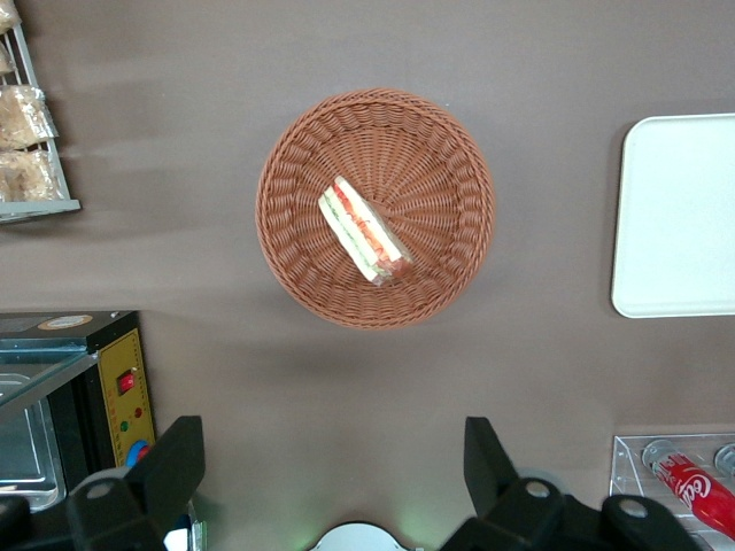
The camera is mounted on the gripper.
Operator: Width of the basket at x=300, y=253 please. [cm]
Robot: 29.2cm
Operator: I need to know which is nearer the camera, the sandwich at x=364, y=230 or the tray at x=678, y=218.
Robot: the sandwich
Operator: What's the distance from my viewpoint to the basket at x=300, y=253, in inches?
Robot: 23.6in
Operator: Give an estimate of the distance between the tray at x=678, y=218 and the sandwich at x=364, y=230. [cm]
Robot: 42.6cm
